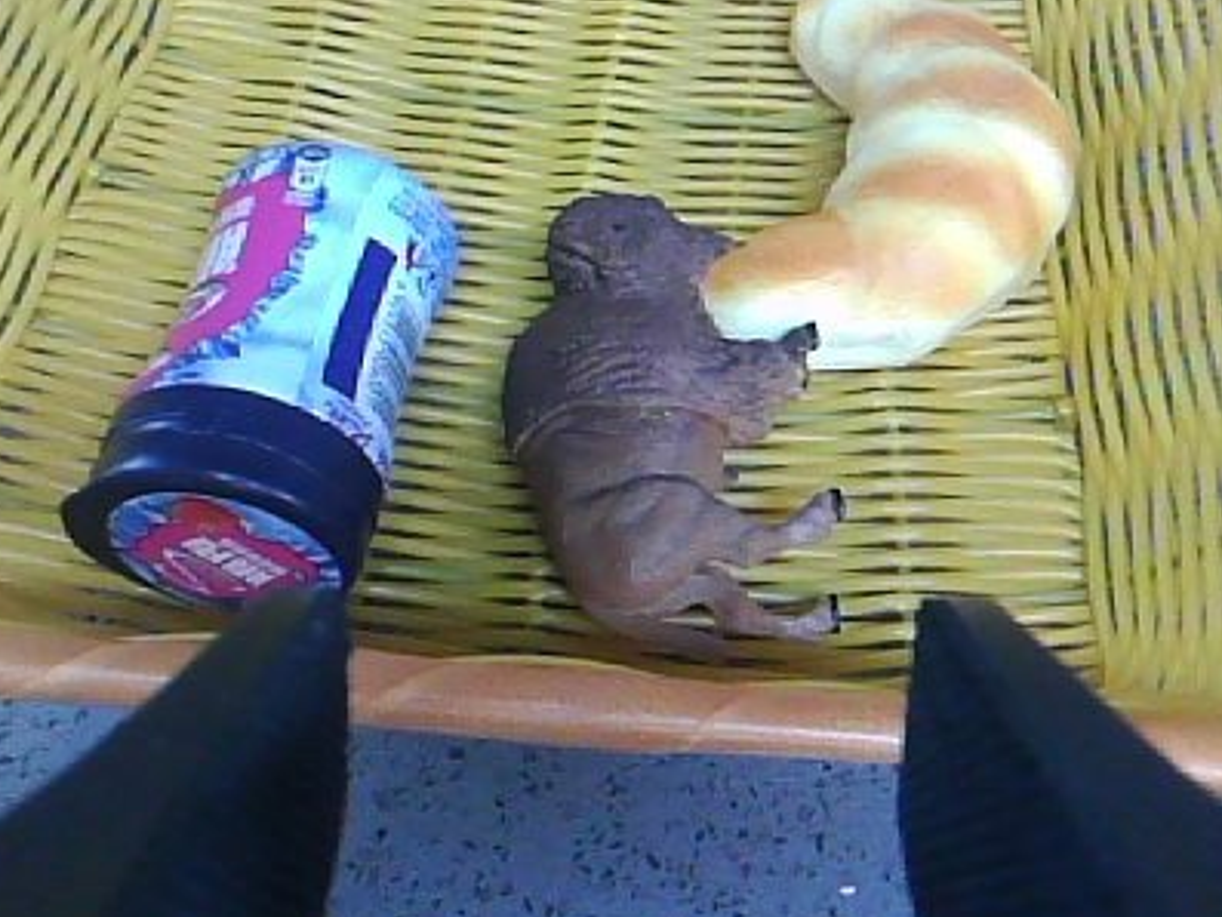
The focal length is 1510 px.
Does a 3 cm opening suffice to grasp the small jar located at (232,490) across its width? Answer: No
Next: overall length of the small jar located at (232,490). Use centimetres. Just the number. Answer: 8.7
